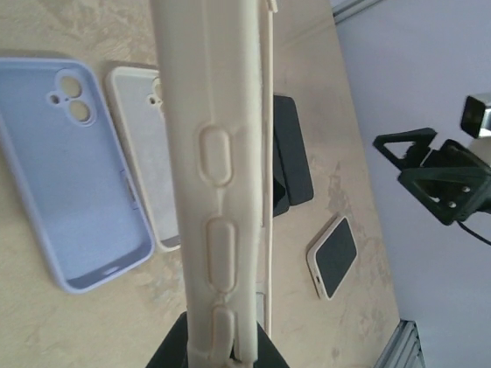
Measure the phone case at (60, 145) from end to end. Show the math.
Real span ≈ 15.1 cm
Opposite edges: (28, 58), (111, 278)
Span in pixels = √((111 − 28)² + (278 − 58)²) = 235 px
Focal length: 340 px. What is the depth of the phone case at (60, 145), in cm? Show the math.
Distance from the camera = focal length × real span / span in pixels = 340 × 15.1 / 235 = 21.8 cm
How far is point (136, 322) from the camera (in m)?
0.252
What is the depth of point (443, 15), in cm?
65.5
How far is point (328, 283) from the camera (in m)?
0.471
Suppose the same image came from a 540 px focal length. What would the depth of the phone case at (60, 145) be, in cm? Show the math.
Distance from the camera = focal length × real span / span in pixels = 540 × 15.1 / 235 = 34.7 cm
